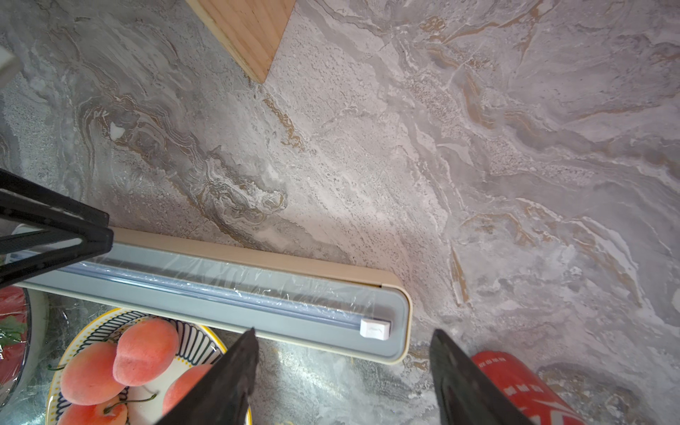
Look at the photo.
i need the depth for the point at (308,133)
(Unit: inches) 10.0 inches
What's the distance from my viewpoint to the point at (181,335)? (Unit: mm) 246 millimetres
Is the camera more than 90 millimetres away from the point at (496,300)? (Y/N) Y
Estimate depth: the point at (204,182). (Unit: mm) 263 millimetres
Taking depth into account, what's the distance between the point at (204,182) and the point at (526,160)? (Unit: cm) 32.9 centimetres
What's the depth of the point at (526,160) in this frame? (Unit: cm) 22.7 centimetres
